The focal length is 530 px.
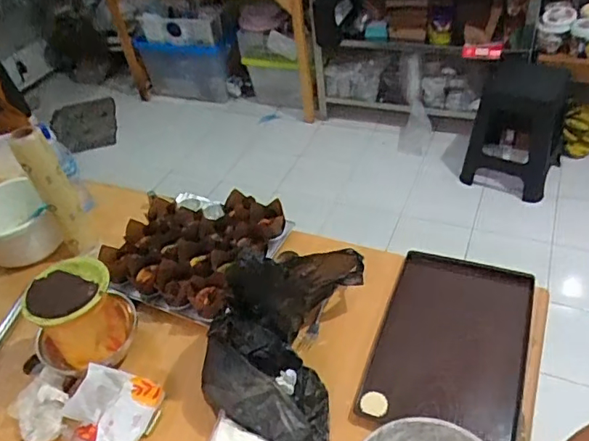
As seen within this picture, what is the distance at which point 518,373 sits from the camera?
3.132 feet

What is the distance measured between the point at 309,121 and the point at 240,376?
192.7 cm

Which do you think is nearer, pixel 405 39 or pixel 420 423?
pixel 420 423

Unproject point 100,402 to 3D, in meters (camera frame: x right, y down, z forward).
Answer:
(-0.298, 0.279, 0.811)

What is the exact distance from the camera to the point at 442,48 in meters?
2.62

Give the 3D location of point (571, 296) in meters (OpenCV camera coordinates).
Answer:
(1.323, 0.363, 2.497)

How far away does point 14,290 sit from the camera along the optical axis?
3.520 ft

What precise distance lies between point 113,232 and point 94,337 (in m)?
0.35

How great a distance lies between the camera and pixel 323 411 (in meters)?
0.82

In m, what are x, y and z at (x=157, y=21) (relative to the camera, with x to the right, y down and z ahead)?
(-0.638, -0.932, 2.466)

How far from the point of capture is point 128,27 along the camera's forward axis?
2.63 meters

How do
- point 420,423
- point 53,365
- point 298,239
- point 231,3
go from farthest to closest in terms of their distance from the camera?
point 231,3 → point 298,239 → point 53,365 → point 420,423

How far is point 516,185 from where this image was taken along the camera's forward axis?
2450 mm

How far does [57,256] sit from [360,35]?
1.65 meters

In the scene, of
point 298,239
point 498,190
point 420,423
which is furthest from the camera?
point 498,190

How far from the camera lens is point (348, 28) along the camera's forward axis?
227.7cm

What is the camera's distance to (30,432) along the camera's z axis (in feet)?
2.79

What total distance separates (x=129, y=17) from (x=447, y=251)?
1890mm

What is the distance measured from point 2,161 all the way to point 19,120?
1236 millimetres

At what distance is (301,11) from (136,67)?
0.93 m

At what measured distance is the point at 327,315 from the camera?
0.99 meters

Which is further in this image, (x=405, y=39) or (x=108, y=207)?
(x=405, y=39)
